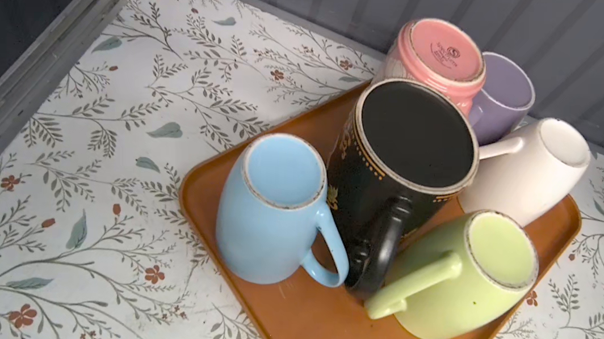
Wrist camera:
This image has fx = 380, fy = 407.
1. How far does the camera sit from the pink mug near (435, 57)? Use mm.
334 mm.
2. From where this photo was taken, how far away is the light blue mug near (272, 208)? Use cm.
23.9 cm.
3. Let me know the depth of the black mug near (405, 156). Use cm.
27.5 cm.
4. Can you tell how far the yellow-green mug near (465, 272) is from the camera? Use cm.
26.1 cm.
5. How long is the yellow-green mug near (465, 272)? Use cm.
11.7 cm.
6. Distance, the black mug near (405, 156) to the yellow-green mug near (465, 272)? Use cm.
8.5 cm.
